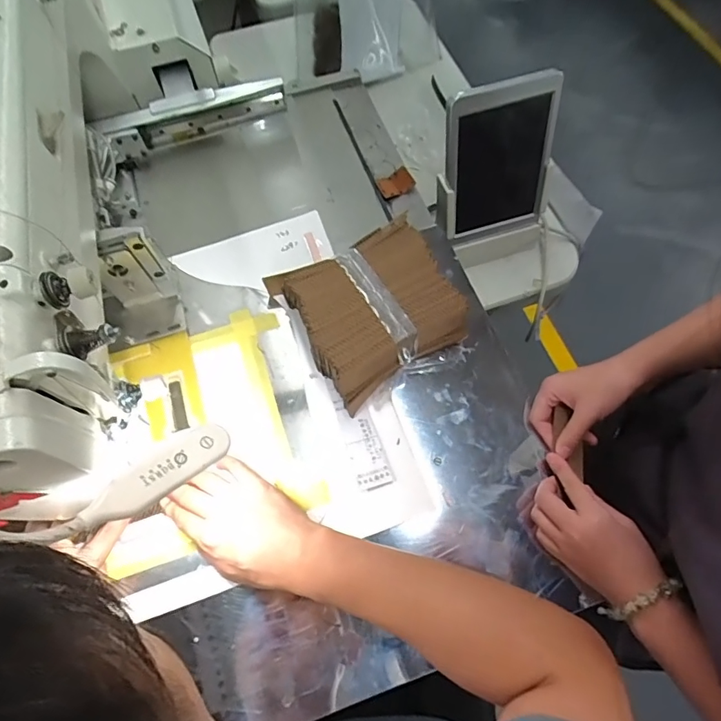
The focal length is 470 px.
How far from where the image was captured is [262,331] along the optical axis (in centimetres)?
55.2

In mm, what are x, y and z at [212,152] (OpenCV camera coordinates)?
(-215, -302, 684)

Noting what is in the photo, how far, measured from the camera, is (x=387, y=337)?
18.55 inches

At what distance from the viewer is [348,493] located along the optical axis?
1.571 feet

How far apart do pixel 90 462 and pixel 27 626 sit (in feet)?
0.67

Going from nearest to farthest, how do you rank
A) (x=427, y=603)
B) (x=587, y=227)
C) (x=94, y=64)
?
(x=427, y=603), (x=94, y=64), (x=587, y=227)

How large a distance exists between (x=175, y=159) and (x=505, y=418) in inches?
22.65

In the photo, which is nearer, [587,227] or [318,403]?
[318,403]

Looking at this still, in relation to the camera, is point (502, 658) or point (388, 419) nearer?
point (502, 658)

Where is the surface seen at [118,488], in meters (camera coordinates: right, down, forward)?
(-0.150, 0.080, 0.292)

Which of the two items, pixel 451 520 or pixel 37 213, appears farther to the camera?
pixel 451 520

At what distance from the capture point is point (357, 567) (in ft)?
1.31

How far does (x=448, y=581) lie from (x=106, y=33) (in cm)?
75.1

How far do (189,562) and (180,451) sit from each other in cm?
20.1

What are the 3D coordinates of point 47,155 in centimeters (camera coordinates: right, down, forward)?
(-25.2, -16.5, 37.8)

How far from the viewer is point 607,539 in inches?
16.09

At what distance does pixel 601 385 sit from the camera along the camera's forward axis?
0.46m

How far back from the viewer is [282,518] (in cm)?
42.5

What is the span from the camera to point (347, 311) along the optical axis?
1.603 feet

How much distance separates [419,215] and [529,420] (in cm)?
32.5

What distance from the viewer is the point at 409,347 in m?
0.49

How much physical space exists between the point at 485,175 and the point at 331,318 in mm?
411

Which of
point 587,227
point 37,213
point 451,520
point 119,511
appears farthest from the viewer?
point 587,227
